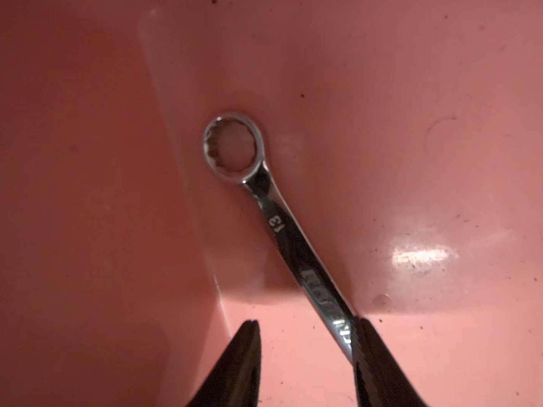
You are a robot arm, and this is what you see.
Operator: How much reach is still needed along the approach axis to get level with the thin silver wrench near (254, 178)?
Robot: ~17 millimeters.
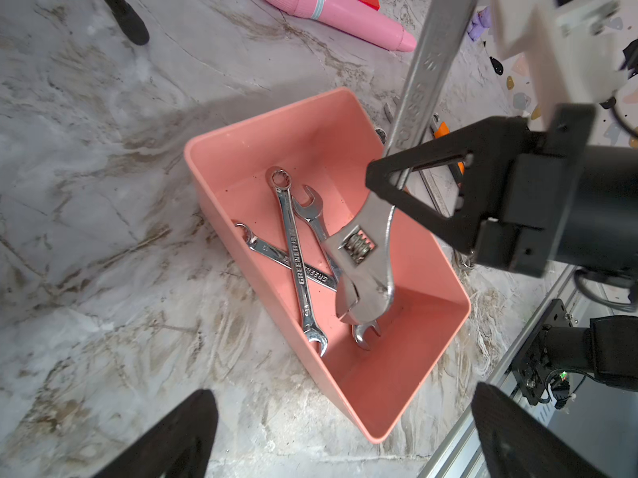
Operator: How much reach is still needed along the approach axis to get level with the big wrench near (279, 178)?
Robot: ~210 millimeters.
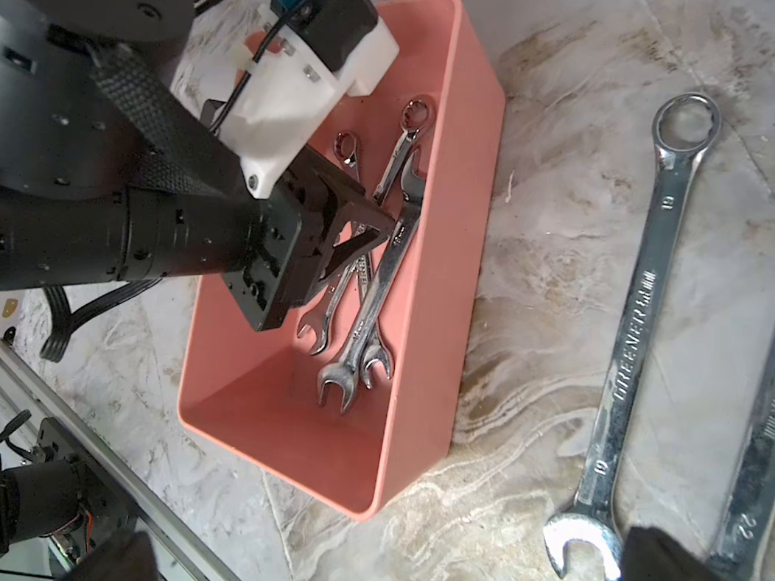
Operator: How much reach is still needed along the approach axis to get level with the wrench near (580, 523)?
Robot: ~104 millimeters.
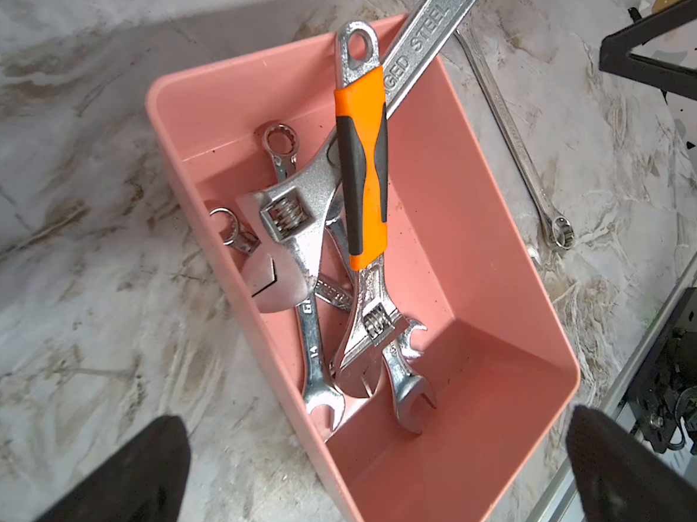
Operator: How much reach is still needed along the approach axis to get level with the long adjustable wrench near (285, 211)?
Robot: ~131 millimeters.
